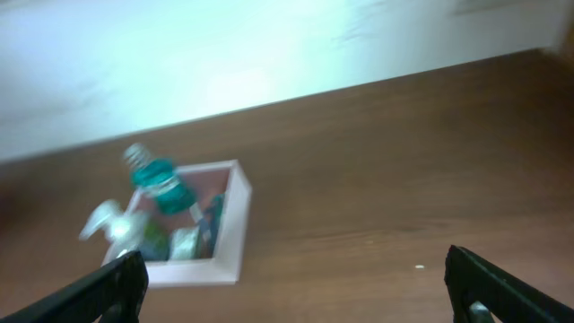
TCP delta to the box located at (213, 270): 10.9 centimetres to the left / 26.5 centimetres down / 26.0 centimetres forward
